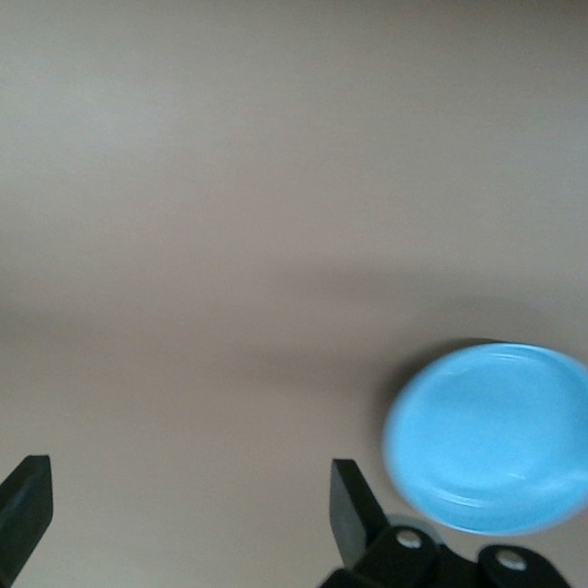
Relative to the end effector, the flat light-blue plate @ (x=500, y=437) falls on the right.
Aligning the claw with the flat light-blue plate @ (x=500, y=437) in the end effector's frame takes 10.9 inches to the right and 4.4 inches down.
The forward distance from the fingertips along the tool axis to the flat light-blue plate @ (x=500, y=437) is 10.9 inches.
